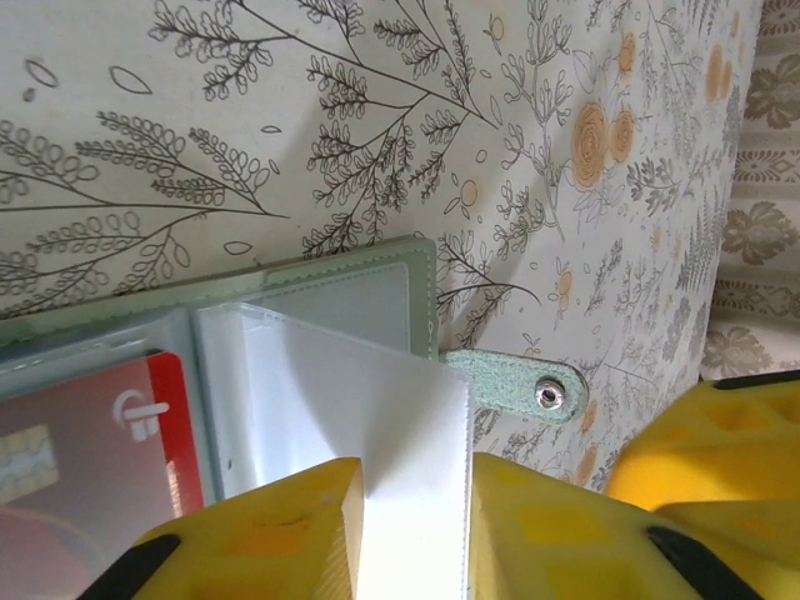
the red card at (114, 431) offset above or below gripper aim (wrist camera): 0.015 m up
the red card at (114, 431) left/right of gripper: Left
